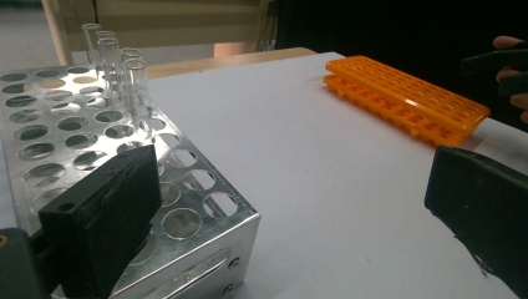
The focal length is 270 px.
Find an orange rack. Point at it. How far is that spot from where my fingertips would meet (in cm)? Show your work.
Where the fingertips would meet: at (287, 154), depth ≈ 11.2 cm
Orange rack: at (435, 115), depth ≈ 37.2 cm
Ahead = object depth − fingertip depth = 37.2 − 11.2 = 26.0 cm
Right of the fingertips ≈ 22.8 cm
Down from the fingertips ≈ -5.0 cm
Total distance = √(ahead² + right² + down²) = √(26.0² + 22.8² + (-5.0)²) = 34.9 cm
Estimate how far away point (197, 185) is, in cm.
16.6
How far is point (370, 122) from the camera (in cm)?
42.6
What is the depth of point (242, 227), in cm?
15.1
